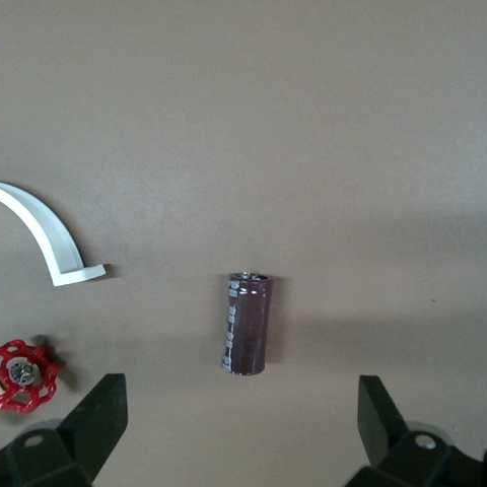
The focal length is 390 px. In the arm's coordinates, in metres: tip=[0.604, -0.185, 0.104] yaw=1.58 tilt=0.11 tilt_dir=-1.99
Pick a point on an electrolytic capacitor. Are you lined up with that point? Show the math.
Electrolytic capacitor: pixel (249, 323)
Going straight down, the gripper lands at: (264, 339)
Gap right in the picture ~ -0.009 m
Gap up in the picture ~ 0.012 m
Picture right, in the arm's axes = (cos(yaw), sin(yaw)) = (cos(1.58), sin(1.58)) = (-0.009, 1.000)
Picture up, in the arm's axes = (-sin(yaw), cos(yaw)) = (-1.000, -0.009)
Move = gap right * picture right + gap up * picture up = -0.009 * (-0.009, 1.000) + 0.012 * (-1.000, -0.009) = (-0.012, -0.009) m
Goal = tip + move = (0.604, -0.185) + (-0.012, -0.009) = (0.592, -0.194) m
Length of the move = sqrt((-0.012)**2 + (-0.009)**2) = 0.015 m
Lined up (within 0.02 m)? 0.015 < 0.02, so yes
